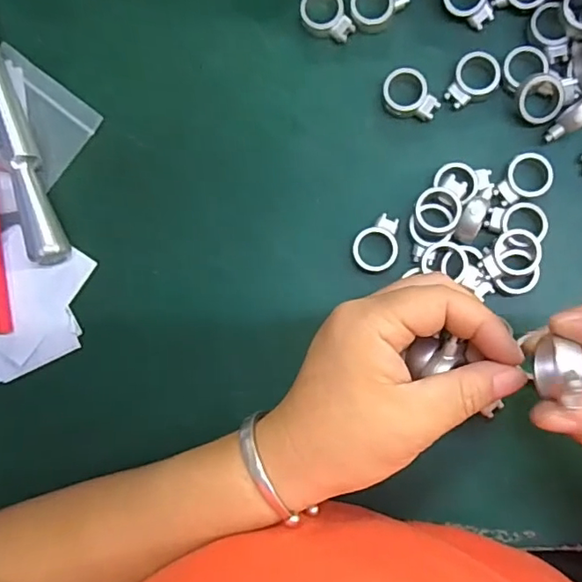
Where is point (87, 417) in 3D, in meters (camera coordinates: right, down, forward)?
(-0.120, 0.076, 0.336)

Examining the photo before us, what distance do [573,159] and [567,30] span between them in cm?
7.2

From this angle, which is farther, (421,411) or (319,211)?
(319,211)

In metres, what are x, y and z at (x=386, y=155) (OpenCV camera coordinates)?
(0.058, -0.080, 0.314)

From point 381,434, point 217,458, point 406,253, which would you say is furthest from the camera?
point 406,253

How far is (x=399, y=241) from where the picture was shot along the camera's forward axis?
30.5cm

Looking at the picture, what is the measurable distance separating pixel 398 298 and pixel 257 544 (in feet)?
0.367

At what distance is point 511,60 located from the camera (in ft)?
0.976

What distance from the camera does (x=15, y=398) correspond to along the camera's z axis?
341 mm

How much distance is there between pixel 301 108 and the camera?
331 millimetres

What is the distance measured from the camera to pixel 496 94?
0.998 feet

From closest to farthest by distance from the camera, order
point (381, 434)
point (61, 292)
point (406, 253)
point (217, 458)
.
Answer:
point (381, 434), point (217, 458), point (406, 253), point (61, 292)

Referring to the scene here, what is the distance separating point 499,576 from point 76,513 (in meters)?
0.185

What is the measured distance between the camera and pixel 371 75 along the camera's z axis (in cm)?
32.0

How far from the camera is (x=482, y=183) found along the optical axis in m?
0.295

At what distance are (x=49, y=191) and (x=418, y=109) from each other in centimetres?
22.5

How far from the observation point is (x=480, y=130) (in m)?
0.307

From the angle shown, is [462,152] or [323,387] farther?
[462,152]

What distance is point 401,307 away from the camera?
20.8 centimetres

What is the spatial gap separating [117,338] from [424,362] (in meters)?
0.195

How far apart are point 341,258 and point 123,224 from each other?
5.36 inches

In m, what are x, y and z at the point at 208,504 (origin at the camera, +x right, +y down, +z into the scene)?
(-0.033, 0.088, 0.222)

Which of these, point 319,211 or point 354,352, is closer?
point 354,352
